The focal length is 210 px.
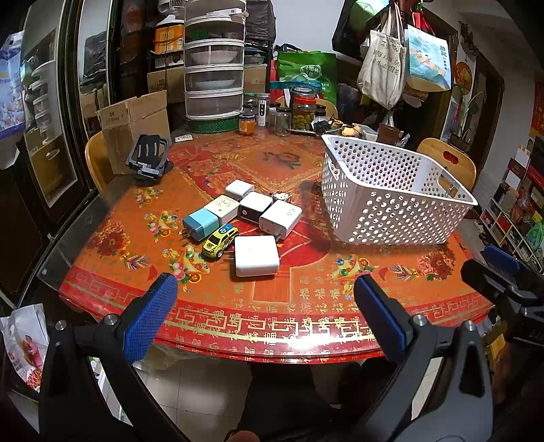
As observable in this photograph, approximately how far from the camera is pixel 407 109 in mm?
951

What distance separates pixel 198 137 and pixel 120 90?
2.111 feet

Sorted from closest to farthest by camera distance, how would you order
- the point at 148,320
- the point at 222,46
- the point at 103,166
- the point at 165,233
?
the point at 148,320, the point at 165,233, the point at 103,166, the point at 222,46

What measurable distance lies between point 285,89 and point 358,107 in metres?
0.517

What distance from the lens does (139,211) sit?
374 millimetres

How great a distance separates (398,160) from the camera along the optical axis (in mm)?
410

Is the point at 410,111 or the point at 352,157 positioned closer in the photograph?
the point at 352,157

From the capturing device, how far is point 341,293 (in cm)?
26.3

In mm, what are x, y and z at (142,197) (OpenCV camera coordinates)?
(-278, -36, 414)

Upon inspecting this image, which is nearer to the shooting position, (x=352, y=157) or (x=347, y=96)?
(x=352, y=157)

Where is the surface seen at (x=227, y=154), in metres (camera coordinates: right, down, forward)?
(-0.113, -0.173, 0.597)

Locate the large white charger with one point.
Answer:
(256,256)

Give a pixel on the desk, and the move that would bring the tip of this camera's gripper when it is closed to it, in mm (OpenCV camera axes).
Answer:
(340,306), offset (100, 90, 116)

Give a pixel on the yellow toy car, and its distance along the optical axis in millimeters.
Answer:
[219,240], 296 millimeters

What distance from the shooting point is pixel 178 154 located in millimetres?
595

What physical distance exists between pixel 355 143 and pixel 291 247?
266 millimetres

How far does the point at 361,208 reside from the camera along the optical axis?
263 mm

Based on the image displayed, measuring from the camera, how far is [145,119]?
18.08 inches

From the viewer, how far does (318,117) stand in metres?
0.783

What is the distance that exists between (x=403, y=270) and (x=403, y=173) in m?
0.259
